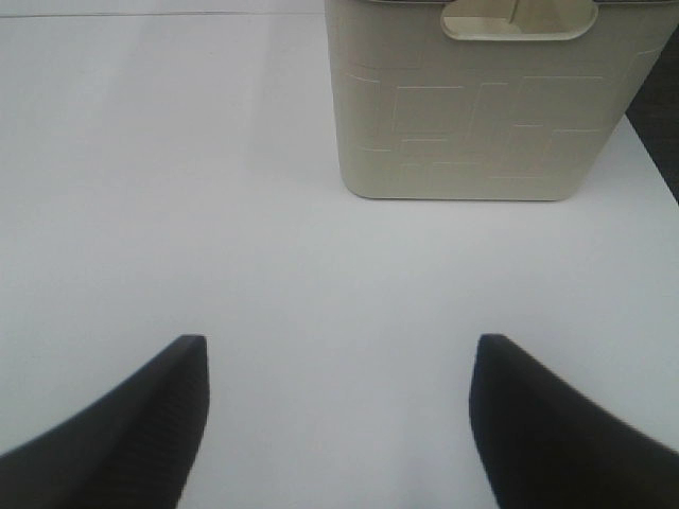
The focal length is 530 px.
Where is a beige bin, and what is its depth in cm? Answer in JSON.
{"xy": [489, 105], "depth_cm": 37.5}
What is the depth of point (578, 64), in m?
0.343
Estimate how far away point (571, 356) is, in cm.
38.3
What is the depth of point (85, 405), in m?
0.353
